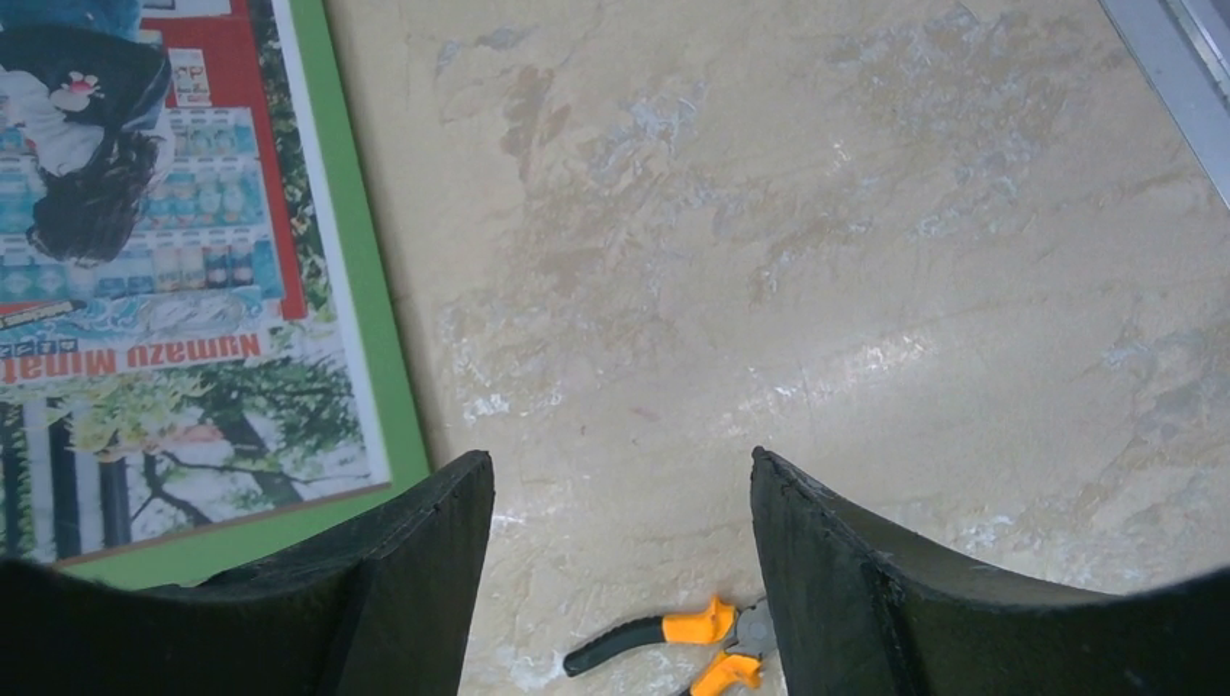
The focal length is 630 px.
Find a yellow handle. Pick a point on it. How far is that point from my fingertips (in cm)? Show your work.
Where the fingertips would meet: at (618, 468), depth: about 14.8 cm
Yellow handle: at (698, 630), depth: about 30.4 cm
Ahead = object depth - fingertip depth = 30.4 - 14.8 = 15.6 cm
Right of the fingertips: about 3.7 cm
Down from the fingertips: about 10.6 cm
Distance = sqrt(ahead^2 + right^2 + down^2) = sqrt(15.6^2 + 3.7^2 + 10.6^2) = 19.2 cm
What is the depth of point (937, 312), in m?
0.30
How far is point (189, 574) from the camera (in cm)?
34.7
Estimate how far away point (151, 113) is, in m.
0.39
